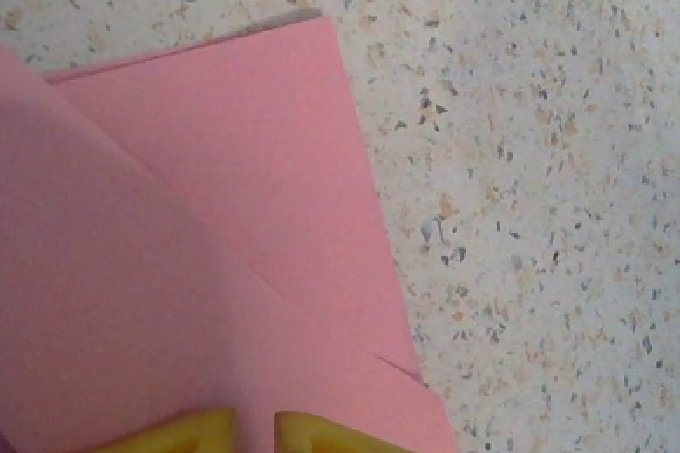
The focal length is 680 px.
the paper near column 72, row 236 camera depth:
0.08 meters
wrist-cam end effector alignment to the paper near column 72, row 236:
0.02 meters to the left and 0.03 meters up
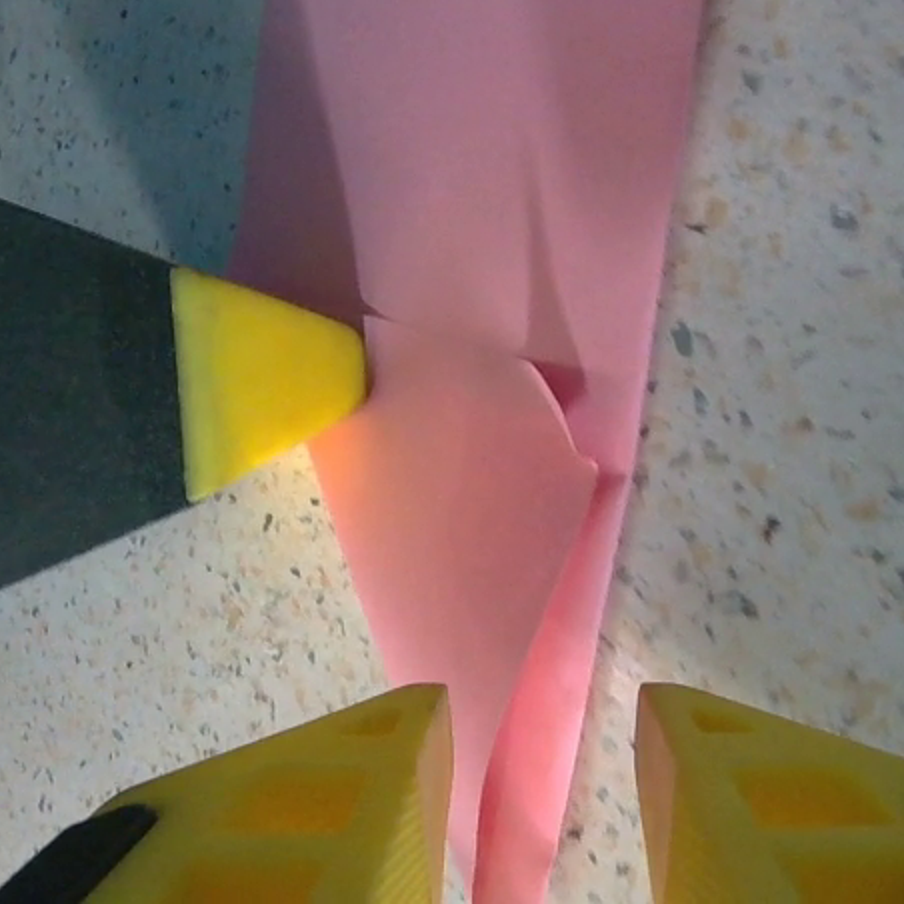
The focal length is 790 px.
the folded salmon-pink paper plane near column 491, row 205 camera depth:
0.13 meters
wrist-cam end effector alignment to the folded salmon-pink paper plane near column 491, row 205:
0.01 meters to the left and 0.05 meters up
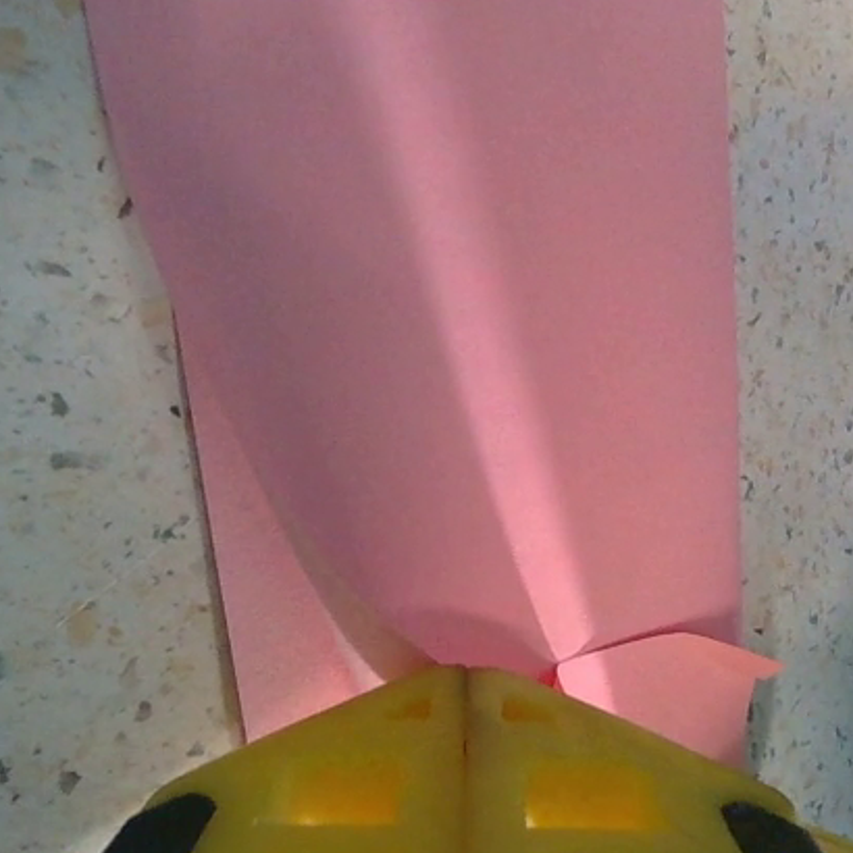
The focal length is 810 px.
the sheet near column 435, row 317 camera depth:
0.11 meters
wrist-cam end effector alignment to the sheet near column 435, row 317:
0.00 meters to the left and 0.04 meters up
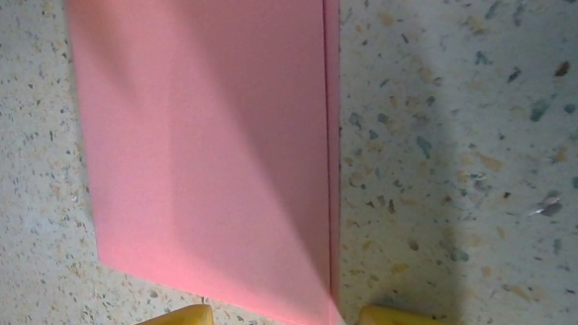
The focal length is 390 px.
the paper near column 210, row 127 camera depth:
0.11 meters
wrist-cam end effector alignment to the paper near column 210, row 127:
0.02 meters to the left and 0.04 meters up
